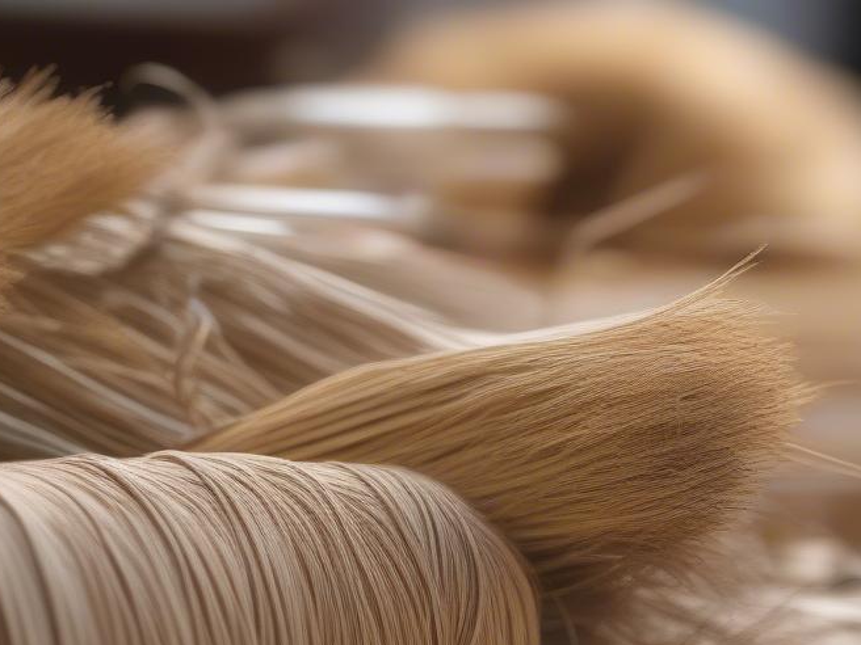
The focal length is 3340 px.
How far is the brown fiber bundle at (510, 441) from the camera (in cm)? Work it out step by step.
Opposite edges: (202, 449), (773, 339)
Physical size: about 9.5 cm
Size in pixels = sqrt((773 - 202)^2 + (449 - 339)^2) = 581 px
Depth = focal length * physical size / size in pixels = 3340 * 9.5 / 581 = 54.6 cm
